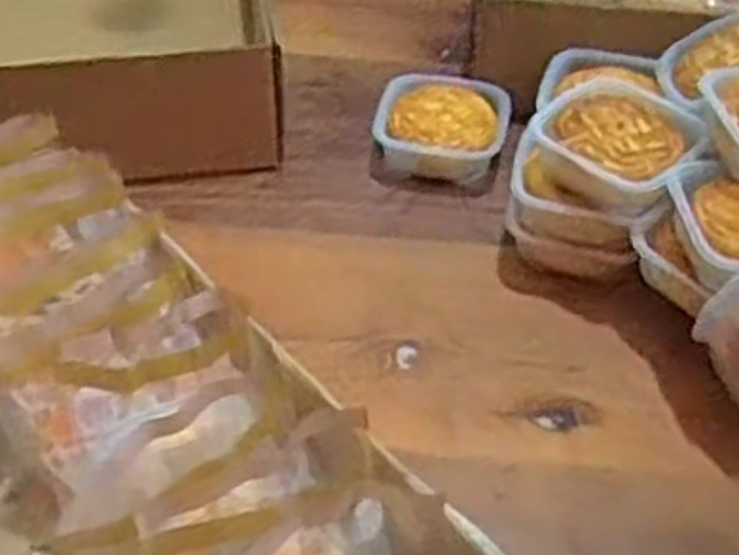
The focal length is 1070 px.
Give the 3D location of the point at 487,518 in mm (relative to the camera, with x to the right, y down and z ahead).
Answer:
(55, 111, 500)

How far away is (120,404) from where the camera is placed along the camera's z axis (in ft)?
1.43

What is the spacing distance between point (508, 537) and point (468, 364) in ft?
0.35

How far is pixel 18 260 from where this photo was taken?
1.600 ft

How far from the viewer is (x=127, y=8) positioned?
833mm

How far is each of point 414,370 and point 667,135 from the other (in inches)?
7.17

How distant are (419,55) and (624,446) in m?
0.48

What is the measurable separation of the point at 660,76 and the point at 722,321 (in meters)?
0.19

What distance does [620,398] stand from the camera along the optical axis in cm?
54.5

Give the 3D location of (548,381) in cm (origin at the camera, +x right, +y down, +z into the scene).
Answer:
(9.4, 5.4, 56.0)

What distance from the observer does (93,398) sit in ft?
1.35

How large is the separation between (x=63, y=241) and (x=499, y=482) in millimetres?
235

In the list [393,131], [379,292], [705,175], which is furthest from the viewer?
[393,131]

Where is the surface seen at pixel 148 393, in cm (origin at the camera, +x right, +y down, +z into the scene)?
(-9.0, 4.7, 43.9)

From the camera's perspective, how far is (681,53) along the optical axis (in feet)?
2.05

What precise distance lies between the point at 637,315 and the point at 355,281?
0.502ft

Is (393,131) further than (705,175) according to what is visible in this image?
Yes

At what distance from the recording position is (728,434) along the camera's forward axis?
53.1 cm

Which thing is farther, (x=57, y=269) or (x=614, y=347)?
(x=614, y=347)

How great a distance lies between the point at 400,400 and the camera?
1.795 feet

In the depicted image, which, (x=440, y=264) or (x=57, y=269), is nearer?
(x=57, y=269)

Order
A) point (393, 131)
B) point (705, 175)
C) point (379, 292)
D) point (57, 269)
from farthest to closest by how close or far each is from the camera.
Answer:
1. point (393, 131)
2. point (379, 292)
3. point (705, 175)
4. point (57, 269)

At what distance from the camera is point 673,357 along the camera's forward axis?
556mm
